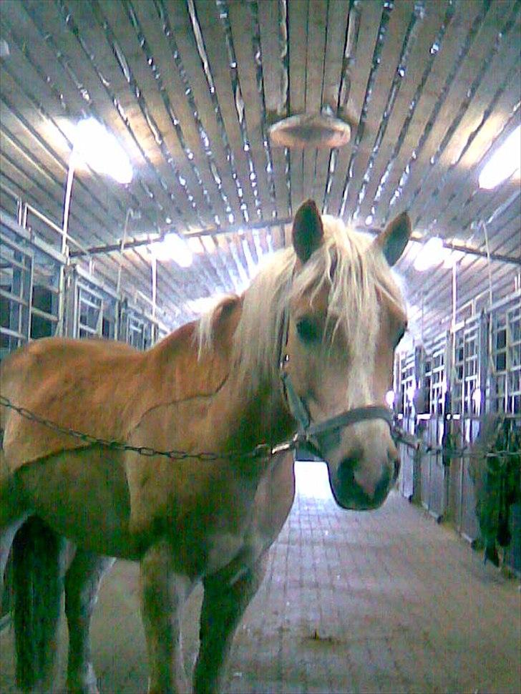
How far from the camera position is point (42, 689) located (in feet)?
8.34

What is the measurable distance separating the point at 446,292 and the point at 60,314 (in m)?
5.14

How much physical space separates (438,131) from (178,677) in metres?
3.52

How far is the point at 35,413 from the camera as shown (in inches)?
89.3

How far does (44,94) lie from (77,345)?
180 centimetres

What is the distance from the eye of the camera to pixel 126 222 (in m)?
5.02

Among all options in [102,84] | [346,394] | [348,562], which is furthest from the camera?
[348,562]

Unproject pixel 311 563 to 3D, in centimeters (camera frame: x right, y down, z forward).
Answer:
(40, 170, 574)

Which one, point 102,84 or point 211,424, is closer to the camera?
point 211,424

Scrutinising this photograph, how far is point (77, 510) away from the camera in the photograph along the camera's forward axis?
6.75 feet

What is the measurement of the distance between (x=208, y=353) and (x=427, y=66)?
246 centimetres

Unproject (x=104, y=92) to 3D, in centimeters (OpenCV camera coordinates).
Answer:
(-81, -133, 382)

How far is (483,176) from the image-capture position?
181 inches

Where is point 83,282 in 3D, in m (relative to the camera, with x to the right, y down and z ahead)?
(-1.04, -0.38, 4.30)

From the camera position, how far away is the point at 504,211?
5.22 m

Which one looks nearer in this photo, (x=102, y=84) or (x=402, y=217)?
(x=402, y=217)

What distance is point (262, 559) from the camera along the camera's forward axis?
79.0 inches

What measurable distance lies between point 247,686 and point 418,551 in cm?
370

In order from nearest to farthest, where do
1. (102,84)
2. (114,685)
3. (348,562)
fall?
(114,685)
(102,84)
(348,562)

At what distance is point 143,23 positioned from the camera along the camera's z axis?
328 centimetres

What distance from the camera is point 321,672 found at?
3260 millimetres

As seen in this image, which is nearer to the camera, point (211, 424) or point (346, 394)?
point (346, 394)

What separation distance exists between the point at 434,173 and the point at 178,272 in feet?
9.71
